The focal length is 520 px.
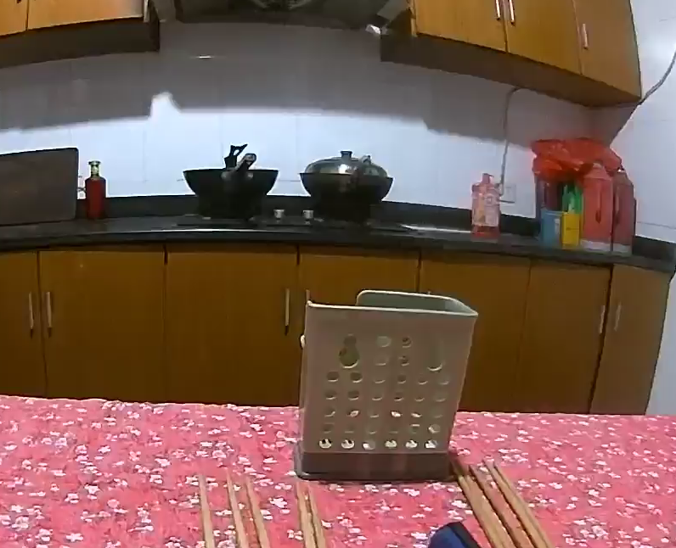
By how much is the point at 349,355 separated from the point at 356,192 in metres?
1.429

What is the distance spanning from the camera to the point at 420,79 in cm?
215.7

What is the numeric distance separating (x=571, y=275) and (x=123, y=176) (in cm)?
171.1

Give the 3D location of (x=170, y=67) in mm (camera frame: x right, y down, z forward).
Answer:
(-615, -856, 1923)

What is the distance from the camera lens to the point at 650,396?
6.404ft

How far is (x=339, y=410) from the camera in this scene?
399mm

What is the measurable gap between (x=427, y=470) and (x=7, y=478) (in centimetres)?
35.4

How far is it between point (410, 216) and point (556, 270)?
2.216 ft

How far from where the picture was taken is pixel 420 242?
63.84 inches

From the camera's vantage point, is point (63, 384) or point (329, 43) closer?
point (63, 384)

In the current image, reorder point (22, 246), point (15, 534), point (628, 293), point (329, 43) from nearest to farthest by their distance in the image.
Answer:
point (15, 534)
point (22, 246)
point (628, 293)
point (329, 43)

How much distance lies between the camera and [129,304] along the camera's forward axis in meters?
1.431

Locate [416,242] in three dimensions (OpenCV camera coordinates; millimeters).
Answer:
(245, -103, 1618)

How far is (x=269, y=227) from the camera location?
1.565m

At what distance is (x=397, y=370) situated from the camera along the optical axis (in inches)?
15.74

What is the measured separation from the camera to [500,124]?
2261 millimetres

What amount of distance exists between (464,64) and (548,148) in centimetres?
53.0

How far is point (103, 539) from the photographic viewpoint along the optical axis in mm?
282

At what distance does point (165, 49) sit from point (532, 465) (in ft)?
6.567

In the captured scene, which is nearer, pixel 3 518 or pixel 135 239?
pixel 3 518

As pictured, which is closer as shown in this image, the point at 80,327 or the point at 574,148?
the point at 80,327

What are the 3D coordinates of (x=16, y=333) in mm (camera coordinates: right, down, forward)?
(-957, 152, 1356)

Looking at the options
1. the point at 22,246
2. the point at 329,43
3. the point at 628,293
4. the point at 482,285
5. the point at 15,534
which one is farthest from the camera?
the point at 329,43
